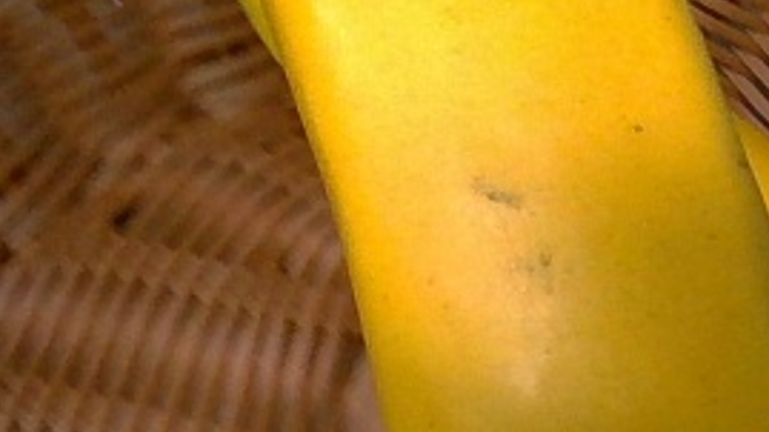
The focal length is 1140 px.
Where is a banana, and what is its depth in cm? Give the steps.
Pixel: (518, 221)
Opposite edges: (356, 286), (763, 204)
Apparent size = √((763 - 356)² + (286 - 204)²) = 415 px
Physical size ≈ 3.1 cm
Distance from the camera = focal length · physical size / apparent size = 1140 · 3.1 / 415 = 8.5 cm
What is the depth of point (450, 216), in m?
0.080
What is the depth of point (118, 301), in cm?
21.3
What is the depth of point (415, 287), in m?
0.080
